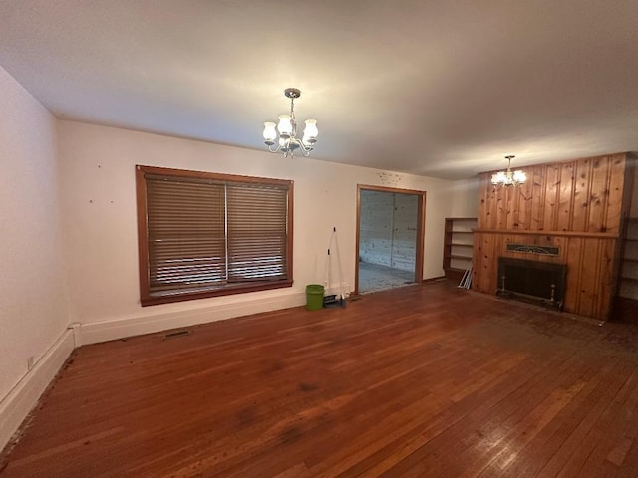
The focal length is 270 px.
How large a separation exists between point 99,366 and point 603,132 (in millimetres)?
5703

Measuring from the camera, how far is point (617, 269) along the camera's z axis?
13.3 feet

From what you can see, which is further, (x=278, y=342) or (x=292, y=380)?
(x=278, y=342)

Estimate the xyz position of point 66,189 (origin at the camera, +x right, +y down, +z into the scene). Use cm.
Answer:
(-270, -53, 284)

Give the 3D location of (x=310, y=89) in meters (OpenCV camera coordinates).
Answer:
(-0.07, -1.16, 2.05)

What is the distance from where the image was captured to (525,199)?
4.79m

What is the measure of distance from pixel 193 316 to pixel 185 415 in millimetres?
1780

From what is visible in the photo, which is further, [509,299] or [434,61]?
[509,299]

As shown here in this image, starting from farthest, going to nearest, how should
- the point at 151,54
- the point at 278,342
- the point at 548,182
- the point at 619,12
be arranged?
the point at 548,182
the point at 278,342
the point at 151,54
the point at 619,12

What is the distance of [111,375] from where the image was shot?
240 cm

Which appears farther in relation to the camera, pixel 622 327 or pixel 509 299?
pixel 509 299

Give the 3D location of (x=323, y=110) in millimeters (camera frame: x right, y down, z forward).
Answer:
(41, -1185, 2443)

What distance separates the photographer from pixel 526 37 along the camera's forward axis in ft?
4.71

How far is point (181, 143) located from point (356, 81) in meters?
2.48

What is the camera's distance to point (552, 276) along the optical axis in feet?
14.5

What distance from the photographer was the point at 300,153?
421cm

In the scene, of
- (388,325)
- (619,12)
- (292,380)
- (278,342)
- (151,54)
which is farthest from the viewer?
(388,325)

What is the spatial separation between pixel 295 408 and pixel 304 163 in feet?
11.4

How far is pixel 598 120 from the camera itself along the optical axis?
8.39 ft

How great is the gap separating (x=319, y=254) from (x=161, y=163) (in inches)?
105

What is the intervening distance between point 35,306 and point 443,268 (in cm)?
699

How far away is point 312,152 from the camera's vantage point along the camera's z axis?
13.3 feet

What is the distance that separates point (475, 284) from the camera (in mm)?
5555
